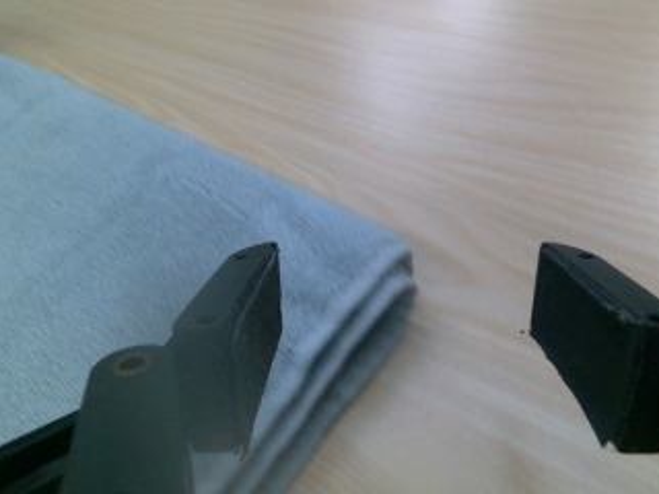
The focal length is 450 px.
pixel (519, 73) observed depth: 245 mm.
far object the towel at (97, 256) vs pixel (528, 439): The towel at (97, 256).
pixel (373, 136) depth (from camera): 238 mm.
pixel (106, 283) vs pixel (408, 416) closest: Pixel (408, 416).
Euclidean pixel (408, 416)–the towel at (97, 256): 162 mm.
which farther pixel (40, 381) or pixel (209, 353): Pixel (40, 381).
